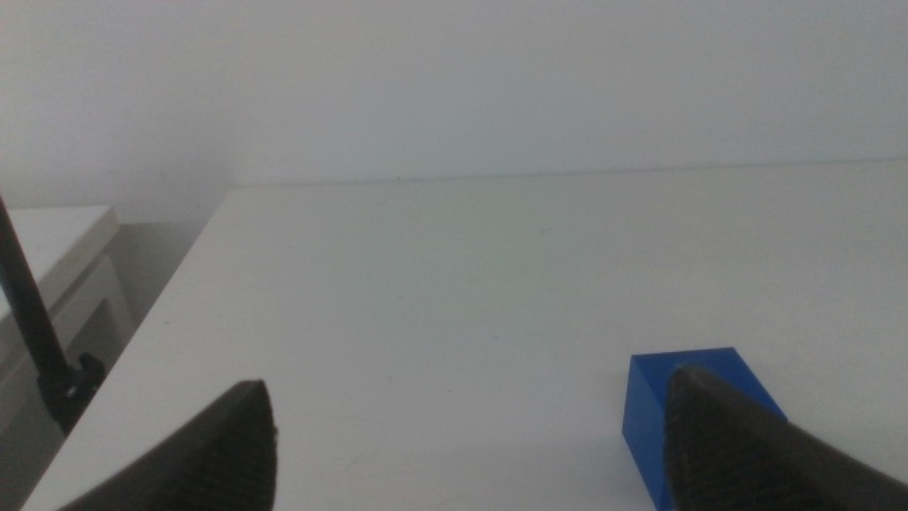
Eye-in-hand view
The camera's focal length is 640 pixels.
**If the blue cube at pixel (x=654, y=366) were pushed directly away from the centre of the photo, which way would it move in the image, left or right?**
Right.

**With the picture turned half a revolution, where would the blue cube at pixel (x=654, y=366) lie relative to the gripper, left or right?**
Left.

